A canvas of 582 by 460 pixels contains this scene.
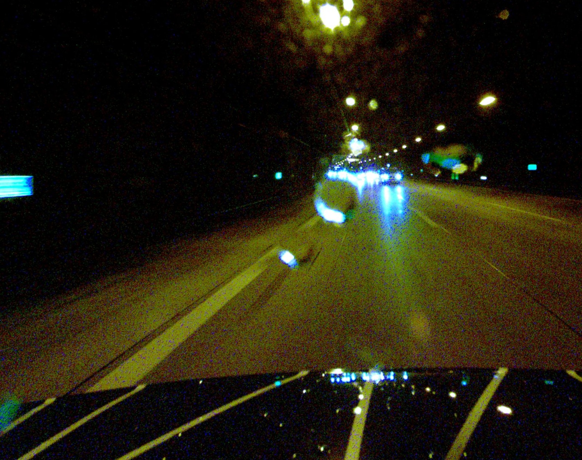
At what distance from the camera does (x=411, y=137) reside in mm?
37639

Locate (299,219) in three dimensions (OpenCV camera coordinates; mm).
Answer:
(406, -392, 14436)

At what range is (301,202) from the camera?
22.5 metres

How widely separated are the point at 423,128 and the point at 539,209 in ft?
59.8

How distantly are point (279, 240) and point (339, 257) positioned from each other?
2.76 meters

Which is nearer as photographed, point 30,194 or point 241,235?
point 30,194

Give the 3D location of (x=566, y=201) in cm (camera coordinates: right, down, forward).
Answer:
(1189, -106, 1464)

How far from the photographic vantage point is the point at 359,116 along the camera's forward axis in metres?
23.1

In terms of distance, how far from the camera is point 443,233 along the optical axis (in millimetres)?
9526

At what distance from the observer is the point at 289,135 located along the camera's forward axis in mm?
25270

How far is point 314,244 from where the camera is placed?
30.6 feet

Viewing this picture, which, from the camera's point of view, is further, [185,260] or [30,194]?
[185,260]

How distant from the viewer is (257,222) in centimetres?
1425

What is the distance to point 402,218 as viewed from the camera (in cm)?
1276

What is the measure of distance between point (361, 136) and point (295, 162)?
10.8 m

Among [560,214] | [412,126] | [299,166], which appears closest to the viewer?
[560,214]

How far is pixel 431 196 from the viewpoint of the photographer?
2154 centimetres

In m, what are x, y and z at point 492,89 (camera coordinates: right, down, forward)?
(8.20, -5.65, 13.89)

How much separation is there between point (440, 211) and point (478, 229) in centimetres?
487

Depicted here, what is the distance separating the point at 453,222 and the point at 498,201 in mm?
7176

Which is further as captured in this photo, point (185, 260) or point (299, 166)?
point (299, 166)

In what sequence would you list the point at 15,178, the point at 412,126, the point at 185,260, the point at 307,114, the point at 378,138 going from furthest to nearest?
the point at 378,138 → the point at 412,126 → the point at 307,114 → the point at 185,260 → the point at 15,178

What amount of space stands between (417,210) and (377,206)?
10.1 feet
